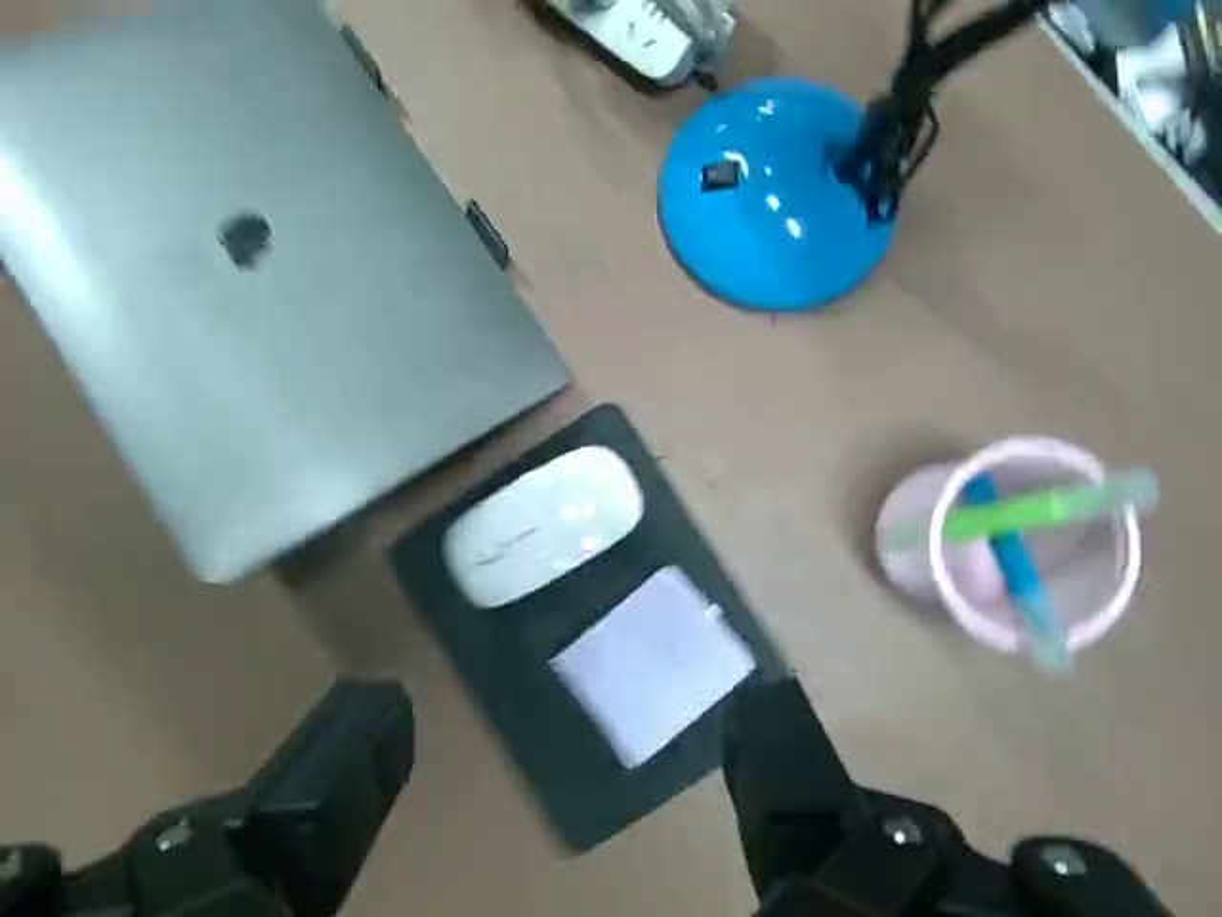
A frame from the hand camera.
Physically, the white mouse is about 112 mm in length.
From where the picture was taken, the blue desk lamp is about 417 mm away.
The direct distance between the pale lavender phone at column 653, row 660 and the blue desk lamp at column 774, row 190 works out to 271 mm.
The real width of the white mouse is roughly 56 mm.
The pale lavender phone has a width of 91 mm.
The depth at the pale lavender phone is 400 mm.
